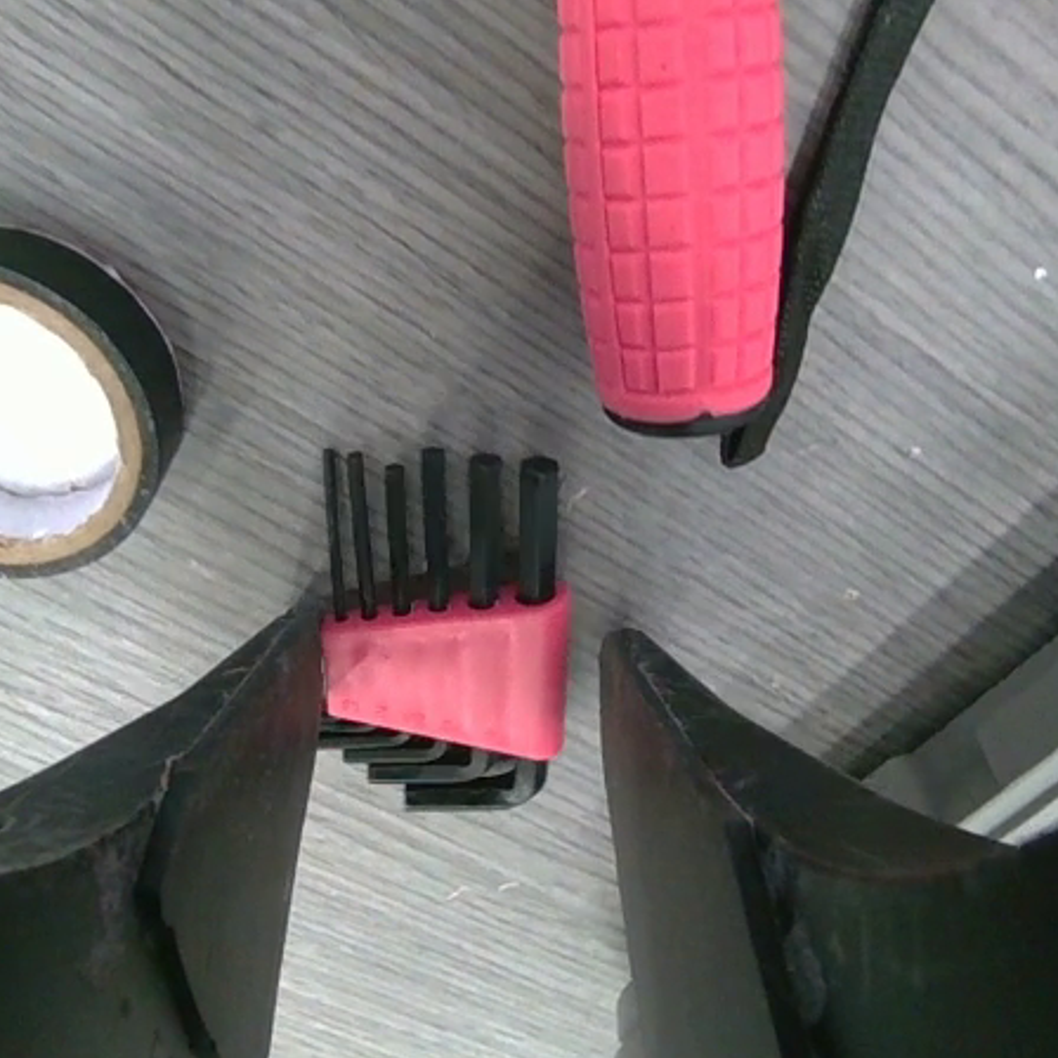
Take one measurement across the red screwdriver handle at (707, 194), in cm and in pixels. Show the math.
Real size: about 2.1 cm
Edge pixels: (570, 194), (782, 194)
Size in the image = 782 - 570 = 212 px
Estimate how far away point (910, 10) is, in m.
0.106
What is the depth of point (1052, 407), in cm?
13.2
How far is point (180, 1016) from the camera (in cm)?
7.9
